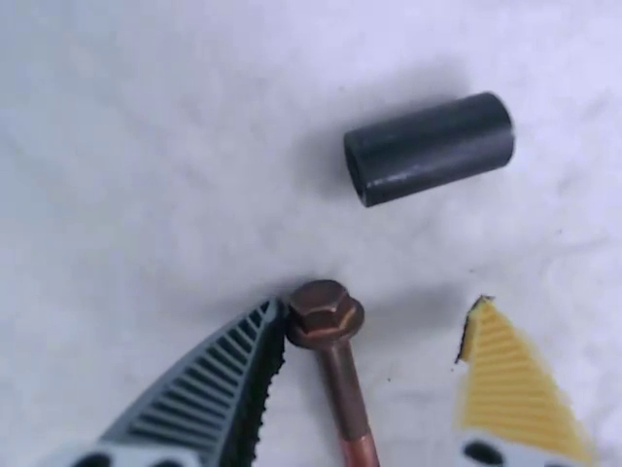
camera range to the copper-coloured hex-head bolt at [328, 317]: 12 cm.
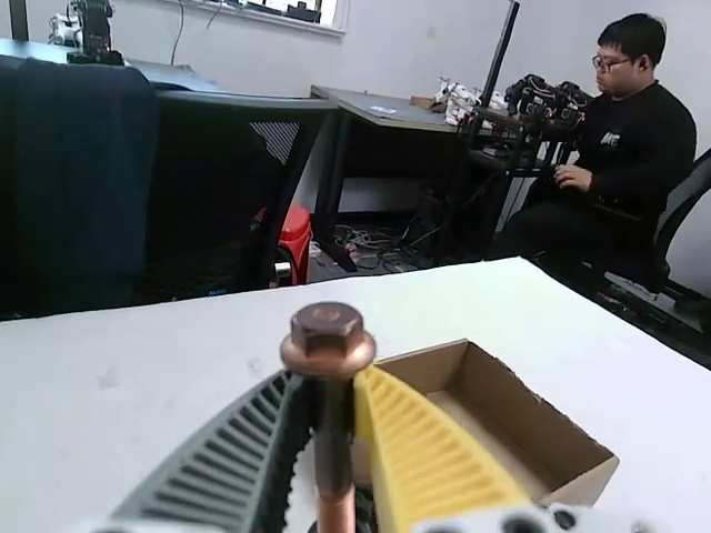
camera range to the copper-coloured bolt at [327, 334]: 11 cm.
